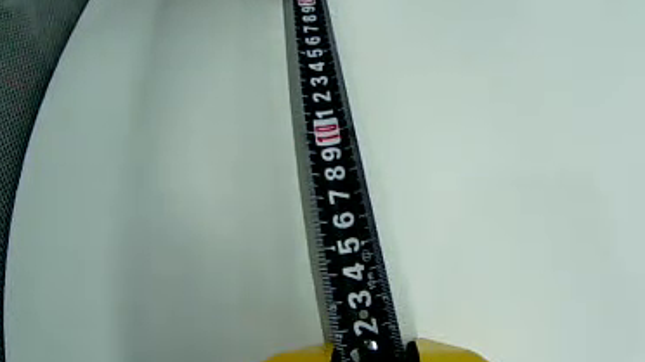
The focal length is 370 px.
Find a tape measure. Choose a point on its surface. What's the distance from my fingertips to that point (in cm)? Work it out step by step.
Where the fingertips would meet: pixel (375, 339), depth ≈ 12.5 cm
Tape measure: pixel (347, 265), depth ≈ 12.7 cm
Forward = object depth - fingertip depth = 12.7 - 12.5 = 0.2 cm
Right of the fingertips ≈ -1.0 cm
Down from the fingertips ≈ -2.8 cm
Distance = √(forward² + right² + down²) = √(0.2² + (-1.0)² + (-2.8)²) = 3.0 cm
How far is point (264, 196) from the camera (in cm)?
15.5
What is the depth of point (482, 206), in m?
0.150
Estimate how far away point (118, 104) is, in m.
0.185
